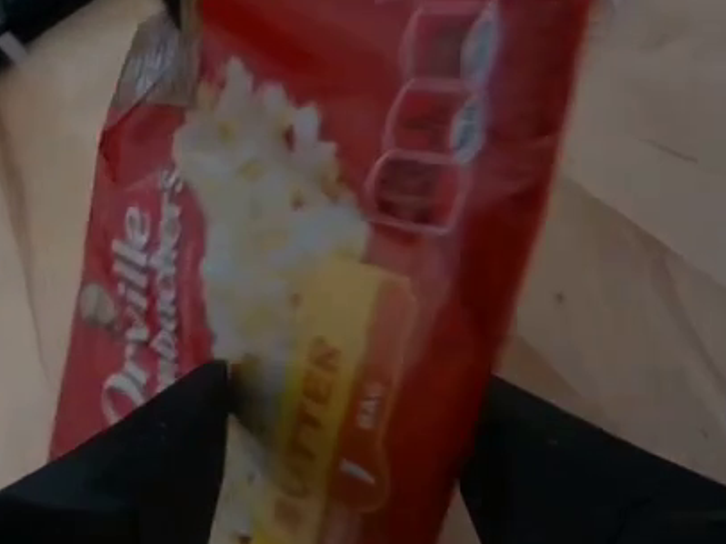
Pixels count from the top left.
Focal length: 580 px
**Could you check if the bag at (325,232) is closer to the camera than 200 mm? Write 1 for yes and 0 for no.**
1

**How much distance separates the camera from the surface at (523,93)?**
approximately 78 mm

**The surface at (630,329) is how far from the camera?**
approximately 154 mm

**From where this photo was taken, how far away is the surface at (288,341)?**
approximately 96 mm

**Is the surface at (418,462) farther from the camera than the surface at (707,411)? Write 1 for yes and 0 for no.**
0

